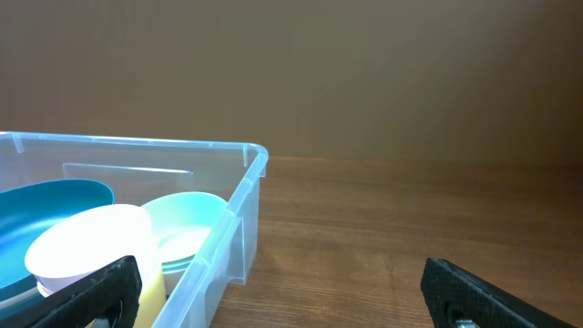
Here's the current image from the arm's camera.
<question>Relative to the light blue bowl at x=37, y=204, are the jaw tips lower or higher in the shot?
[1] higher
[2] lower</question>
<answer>2</answer>
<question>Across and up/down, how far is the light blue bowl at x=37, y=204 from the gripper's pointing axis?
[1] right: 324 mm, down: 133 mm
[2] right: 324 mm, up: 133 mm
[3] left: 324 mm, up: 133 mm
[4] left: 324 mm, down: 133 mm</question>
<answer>4</answer>
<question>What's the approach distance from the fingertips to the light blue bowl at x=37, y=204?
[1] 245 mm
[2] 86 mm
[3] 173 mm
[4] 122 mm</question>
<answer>1</answer>
